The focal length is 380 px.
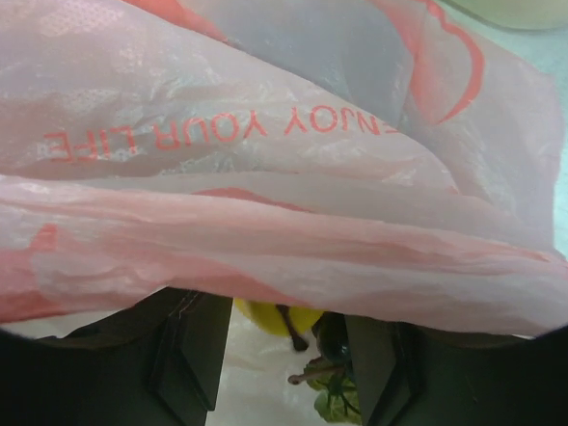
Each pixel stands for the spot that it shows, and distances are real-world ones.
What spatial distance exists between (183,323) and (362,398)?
0.058m

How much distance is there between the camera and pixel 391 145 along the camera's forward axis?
12.6 centimetres

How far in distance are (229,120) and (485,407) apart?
10.3cm

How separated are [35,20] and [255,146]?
3.38 inches

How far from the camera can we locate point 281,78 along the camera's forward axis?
0.128m

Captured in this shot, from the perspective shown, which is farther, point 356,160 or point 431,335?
point 356,160

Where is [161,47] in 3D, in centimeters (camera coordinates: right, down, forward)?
(-4.1, -5.6, 12.7)

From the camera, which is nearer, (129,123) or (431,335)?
(431,335)

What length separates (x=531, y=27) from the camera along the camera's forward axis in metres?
0.194

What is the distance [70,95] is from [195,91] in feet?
0.136

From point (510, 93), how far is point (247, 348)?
21.0 cm

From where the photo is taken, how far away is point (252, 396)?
224mm

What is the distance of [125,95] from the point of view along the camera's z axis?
12.5cm

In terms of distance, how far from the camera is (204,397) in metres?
0.110

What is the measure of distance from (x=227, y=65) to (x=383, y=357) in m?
0.101

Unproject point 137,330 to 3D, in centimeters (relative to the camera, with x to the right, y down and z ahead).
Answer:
(-2.9, 2.3, 7.5)

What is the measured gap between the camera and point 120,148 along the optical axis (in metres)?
0.124

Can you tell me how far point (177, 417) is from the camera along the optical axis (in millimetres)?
85

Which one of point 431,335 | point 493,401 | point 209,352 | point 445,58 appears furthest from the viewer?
point 445,58

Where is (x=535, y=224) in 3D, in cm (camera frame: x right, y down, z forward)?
(14.3, 0.6, 21.2)

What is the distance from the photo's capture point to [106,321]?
0.081 m

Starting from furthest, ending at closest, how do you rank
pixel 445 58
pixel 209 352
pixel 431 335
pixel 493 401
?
pixel 445 58, pixel 209 352, pixel 431 335, pixel 493 401
